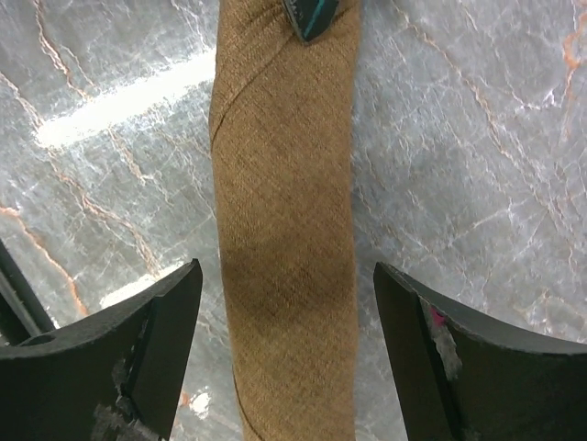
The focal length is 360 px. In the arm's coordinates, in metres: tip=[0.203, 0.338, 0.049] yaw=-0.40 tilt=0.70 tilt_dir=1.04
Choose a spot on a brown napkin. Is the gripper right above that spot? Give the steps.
Brown napkin: pixel (285, 211)
Going straight down, the gripper lands at: (285, 266)
Gap right in the picture ≈ 0.000 m
Gap up in the picture ≈ 0.024 m
Picture right, in the arm's axes = (cos(yaw), sin(yaw)) = (cos(-0.40), sin(-0.40)) = (0.921, -0.389)
Picture up, in the arm's axes = (-sin(yaw), cos(yaw)) = (0.389, 0.921)
Move = gap right * picture right + gap up * picture up = 0.000 * (0.921, -0.389) + 0.024 * (0.389, 0.921) = (0.009, 0.022) m
Goal = tip + move = (0.203, 0.338) + (0.009, 0.022) = (0.212, 0.360) m
Distance to move = sqrt(0.009^2 + 0.022^2) = 0.024 m
Lined up (within 0.02 m)? 0.024 >= 0.02, so no
